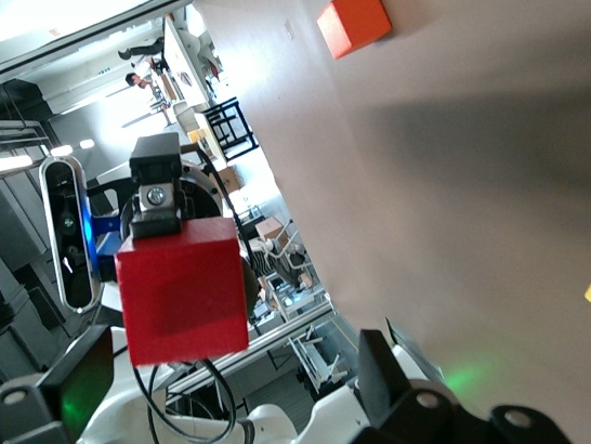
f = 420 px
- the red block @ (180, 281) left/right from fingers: left: 0.031 m
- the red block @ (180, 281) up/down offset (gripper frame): up: 0.010 m
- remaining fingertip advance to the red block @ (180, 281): 0.037 m
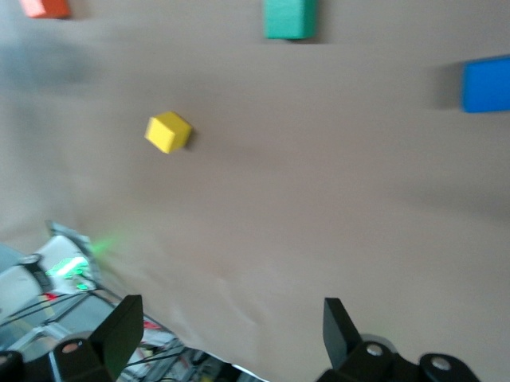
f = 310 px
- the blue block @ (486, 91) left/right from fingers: right: 0.243 m
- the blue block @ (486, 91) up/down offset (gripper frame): up: 0.143 m
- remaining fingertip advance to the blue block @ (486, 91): 0.159 m
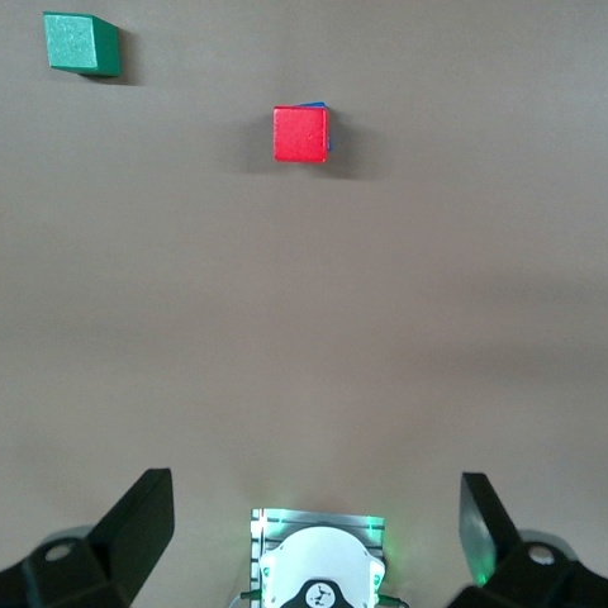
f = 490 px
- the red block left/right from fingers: left: 0.040 m
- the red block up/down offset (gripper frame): up: 0.194 m
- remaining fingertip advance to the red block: 0.329 m
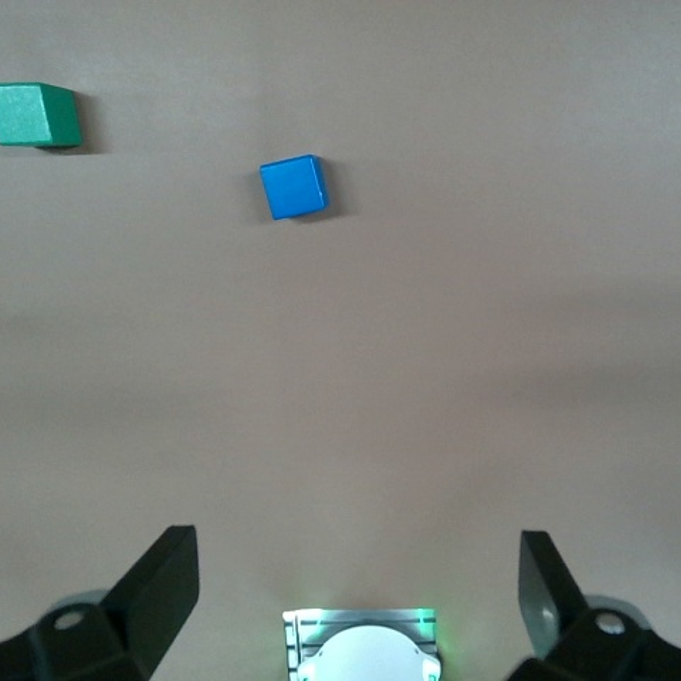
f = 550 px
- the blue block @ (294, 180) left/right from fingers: left: 0.082 m
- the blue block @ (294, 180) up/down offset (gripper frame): up: 0.166 m
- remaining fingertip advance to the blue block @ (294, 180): 0.353 m
